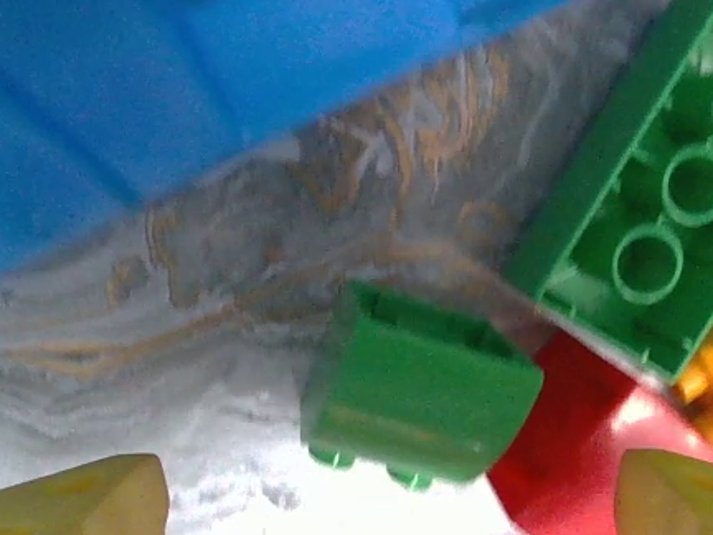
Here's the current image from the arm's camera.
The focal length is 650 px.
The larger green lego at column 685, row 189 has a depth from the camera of 11 centimetres.
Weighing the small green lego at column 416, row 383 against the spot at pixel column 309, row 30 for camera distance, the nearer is the spot at pixel column 309, row 30.
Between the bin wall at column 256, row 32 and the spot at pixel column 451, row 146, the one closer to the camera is the bin wall at column 256, row 32.
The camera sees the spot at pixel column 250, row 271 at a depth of 13 centimetres.
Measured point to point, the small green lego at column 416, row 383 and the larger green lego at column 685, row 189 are 6 centimetres apart.
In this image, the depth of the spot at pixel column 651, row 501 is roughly 8 centimetres.
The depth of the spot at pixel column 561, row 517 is 11 centimetres.
